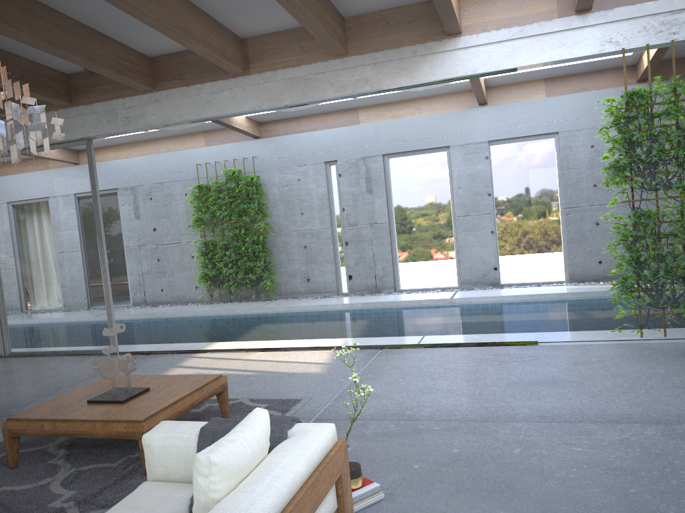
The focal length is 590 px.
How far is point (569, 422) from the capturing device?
3.84 metres

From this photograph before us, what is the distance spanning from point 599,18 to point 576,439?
12.8 feet

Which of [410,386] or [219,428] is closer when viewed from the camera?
[219,428]

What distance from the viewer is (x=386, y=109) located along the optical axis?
10510mm

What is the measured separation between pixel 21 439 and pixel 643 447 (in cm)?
431

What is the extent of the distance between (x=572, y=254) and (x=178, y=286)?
24.5 feet

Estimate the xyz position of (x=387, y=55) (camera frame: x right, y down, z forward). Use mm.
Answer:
(460, -2054, 6042)

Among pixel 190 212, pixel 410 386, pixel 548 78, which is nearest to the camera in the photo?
pixel 410 386

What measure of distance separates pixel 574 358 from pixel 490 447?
84.5 inches

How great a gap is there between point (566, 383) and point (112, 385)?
3.51 meters

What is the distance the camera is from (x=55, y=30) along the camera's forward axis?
5.48 metres

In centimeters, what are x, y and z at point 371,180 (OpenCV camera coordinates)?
(52, -137, 1061)

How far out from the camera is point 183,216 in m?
11.8

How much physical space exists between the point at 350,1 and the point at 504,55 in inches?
62.0

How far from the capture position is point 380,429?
4.03 m

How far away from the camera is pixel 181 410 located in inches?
156

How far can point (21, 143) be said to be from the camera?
3.23 m

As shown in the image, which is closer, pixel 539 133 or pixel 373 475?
pixel 373 475

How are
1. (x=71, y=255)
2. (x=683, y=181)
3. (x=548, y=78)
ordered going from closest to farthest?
(x=683, y=181) < (x=71, y=255) < (x=548, y=78)

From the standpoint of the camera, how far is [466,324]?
25.0 feet

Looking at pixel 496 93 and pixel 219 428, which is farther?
pixel 496 93

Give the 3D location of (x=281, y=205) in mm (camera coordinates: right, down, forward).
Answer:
(-1140, -964, 11174)

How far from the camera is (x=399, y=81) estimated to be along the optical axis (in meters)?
6.06
